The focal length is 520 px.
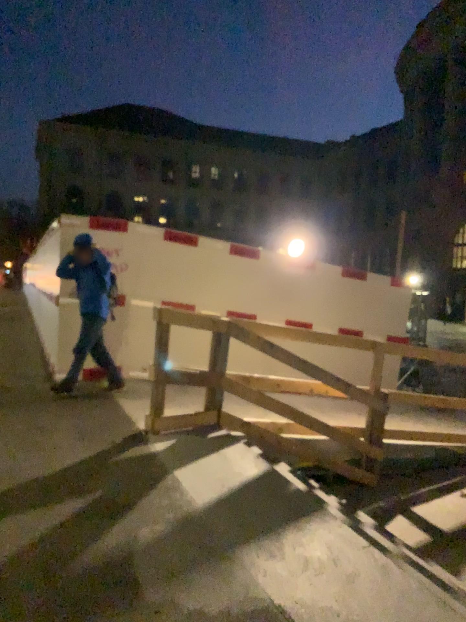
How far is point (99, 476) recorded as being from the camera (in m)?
3.48

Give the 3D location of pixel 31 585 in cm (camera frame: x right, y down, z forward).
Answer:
(-87, 122, 227)

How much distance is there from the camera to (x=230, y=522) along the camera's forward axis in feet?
9.40

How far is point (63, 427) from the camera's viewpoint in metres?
4.54

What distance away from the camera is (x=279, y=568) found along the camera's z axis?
2.42 metres

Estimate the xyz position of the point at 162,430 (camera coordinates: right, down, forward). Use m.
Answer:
(-0.60, 1.08, 4.49)

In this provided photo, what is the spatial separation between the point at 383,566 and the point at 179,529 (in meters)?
1.04

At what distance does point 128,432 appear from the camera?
442 cm

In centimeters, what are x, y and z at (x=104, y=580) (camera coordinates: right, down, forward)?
(-57, 123, 232)

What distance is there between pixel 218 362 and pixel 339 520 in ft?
6.62

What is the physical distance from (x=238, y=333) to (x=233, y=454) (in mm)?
1154

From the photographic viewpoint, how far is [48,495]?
10.4ft

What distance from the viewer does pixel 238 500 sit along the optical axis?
124 inches

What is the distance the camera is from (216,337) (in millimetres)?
4699

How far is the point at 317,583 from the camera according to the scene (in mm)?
2314
